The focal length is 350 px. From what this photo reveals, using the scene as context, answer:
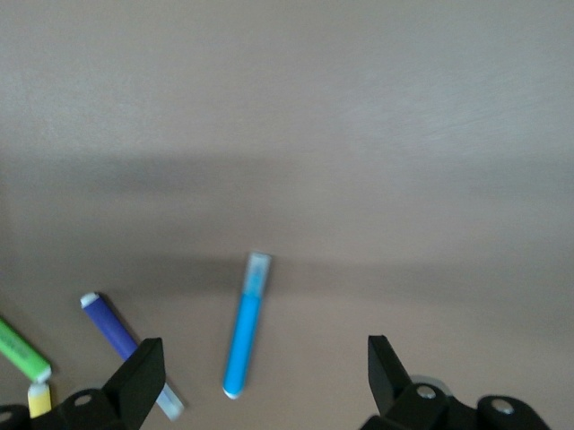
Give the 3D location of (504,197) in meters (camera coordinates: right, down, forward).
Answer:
(0.168, -0.015, 0.268)

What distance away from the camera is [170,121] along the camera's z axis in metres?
0.262

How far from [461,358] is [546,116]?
0.207m

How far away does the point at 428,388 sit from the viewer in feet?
0.341

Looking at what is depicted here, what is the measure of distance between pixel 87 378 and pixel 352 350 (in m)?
0.241

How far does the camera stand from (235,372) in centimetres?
29.2

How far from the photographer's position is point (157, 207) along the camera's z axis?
0.277m

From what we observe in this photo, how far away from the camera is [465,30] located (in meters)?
0.243

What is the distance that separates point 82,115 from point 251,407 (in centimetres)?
28.5

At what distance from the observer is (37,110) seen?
10.35 inches

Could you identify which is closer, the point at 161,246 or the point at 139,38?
the point at 139,38

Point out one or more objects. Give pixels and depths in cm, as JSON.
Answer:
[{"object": "blue marker", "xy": [246, 339], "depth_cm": 28.6}]

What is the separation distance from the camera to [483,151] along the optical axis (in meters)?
0.261

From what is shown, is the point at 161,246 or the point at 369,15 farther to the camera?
the point at 161,246

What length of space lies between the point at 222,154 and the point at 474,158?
192 mm

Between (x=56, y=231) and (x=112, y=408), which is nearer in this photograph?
(x=112, y=408)

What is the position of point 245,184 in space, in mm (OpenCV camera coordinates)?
(-34, -25, 271)

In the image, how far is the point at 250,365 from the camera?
1.002ft
